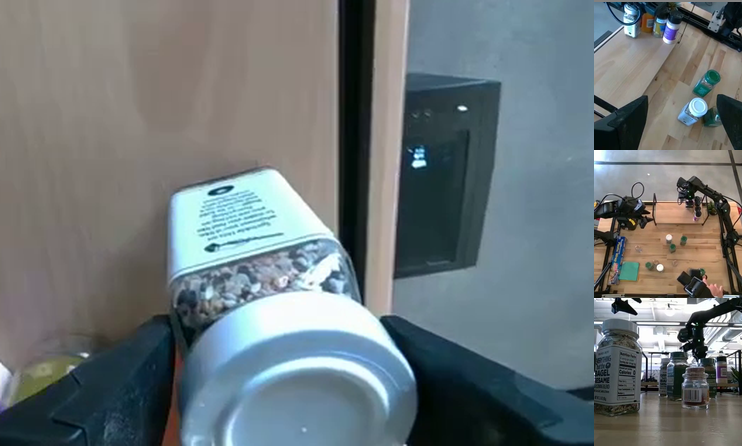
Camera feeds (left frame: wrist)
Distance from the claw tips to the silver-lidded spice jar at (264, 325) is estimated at 3.1 centimeters.
